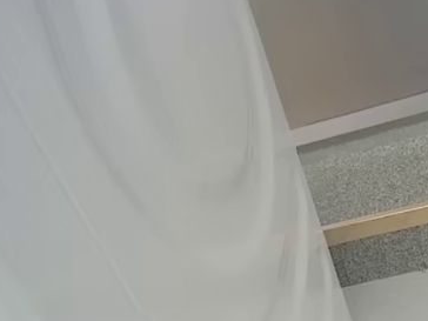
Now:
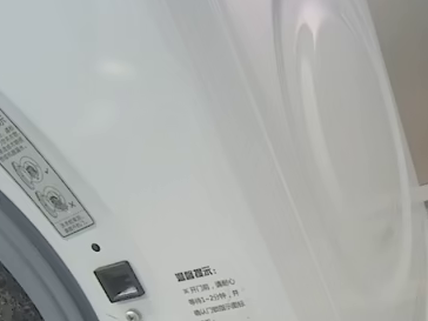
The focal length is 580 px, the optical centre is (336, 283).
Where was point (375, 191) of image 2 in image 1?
[216, 128]
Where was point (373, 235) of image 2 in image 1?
[209, 186]
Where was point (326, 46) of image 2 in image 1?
out of view
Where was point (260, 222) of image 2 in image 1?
out of view
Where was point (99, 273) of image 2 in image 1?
out of view
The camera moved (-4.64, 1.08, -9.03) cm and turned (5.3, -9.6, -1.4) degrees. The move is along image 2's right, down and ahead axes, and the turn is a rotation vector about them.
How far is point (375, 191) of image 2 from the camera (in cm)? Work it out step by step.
In image 1: (216, 128)
Lens distortion: small
Corrected for the turn = (216, 128) rotated by (-5.3, 9.6, 1.4) degrees = (319, 185)
Shift in x = 319 − 375 = -56 px
Pixels from centre = 319 − 336 = -17 px
Depth = (focal length × move right − pixels from centre × move ahead) ÷ shift = (580 × (-4.64) − (-17) × (-9.03)) ÷ (-56) = (-2691.2 − 153.51) ÷ (-56) = -2844.71 ÷ (-56) = 50.8 cm
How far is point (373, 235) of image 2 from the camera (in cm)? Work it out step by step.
In image 1: (209, 186)
Lens distortion: small
Corrected for the turn = (209, 186) rotated by (-5.3, 9.6, 1.4) degrees = (311, 240)
Shift in x = 311 − 373 = -62 px
Pixels from centre = 311 − 336 = -25 px
Depth = (focal length × move right − pixels from centre × move ahead) ÷ shift = (580 × (-4.64) − (-25) × (-9.03)) ÷ (-62) = (-2691.2 − 225.75) ÷ (-62) = -2916.95 ÷ (-62) = 47.0 cm
